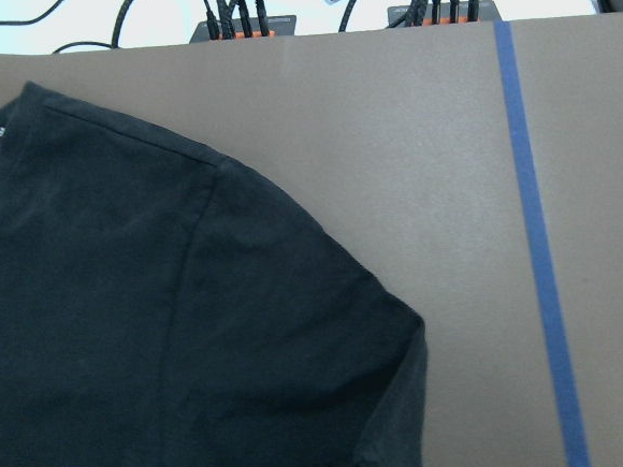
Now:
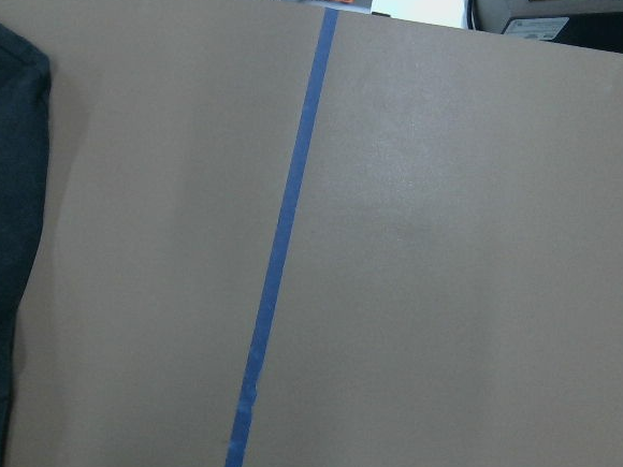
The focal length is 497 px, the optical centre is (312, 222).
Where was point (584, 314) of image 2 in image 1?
out of view
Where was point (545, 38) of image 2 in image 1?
out of view
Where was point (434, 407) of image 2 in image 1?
out of view
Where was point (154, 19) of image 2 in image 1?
[303, 77]
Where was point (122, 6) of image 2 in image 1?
[264, 72]
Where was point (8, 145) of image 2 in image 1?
[176, 251]
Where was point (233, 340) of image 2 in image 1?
[540, 447]
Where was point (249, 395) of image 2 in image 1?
out of view
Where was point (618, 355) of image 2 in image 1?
out of view
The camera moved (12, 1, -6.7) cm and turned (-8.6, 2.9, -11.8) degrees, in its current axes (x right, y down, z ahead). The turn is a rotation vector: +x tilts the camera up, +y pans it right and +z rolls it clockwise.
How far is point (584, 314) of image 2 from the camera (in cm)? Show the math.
Same point in image 1: out of view, so can't triangulate
Depth ≈ 31.4 cm
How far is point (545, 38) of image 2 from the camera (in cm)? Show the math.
Same point in image 1: out of view, so can't triangulate
Depth ≈ 43.8 cm
